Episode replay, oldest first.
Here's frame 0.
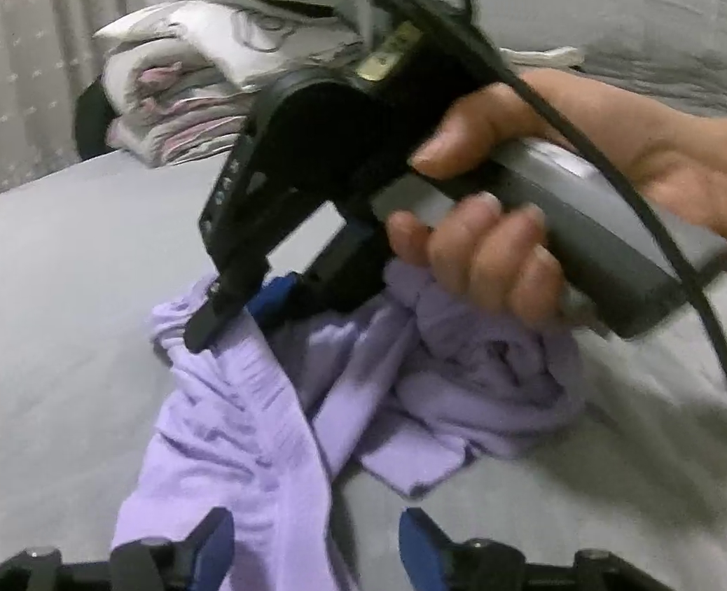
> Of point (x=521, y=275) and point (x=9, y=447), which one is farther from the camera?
point (x=9, y=447)
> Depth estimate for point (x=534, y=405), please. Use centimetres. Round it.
21
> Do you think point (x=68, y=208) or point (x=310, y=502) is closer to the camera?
point (x=310, y=502)
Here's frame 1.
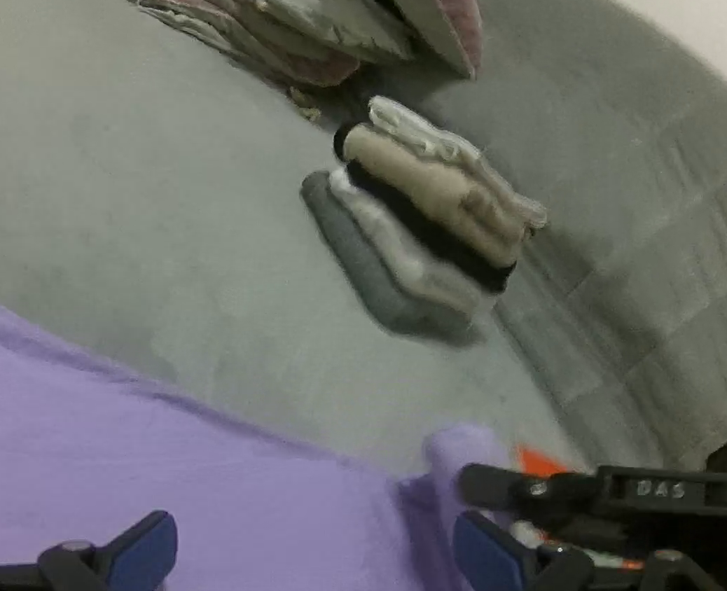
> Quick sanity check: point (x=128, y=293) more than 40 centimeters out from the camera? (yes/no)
no
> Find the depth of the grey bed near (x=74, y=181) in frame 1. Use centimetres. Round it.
27
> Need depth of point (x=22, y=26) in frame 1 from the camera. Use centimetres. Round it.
38
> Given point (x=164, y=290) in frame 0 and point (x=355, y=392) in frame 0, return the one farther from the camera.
point (x=164, y=290) in frame 0
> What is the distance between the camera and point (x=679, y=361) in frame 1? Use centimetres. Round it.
58
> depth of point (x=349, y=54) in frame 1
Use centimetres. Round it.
92
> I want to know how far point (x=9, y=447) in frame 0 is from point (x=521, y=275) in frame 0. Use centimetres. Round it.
26
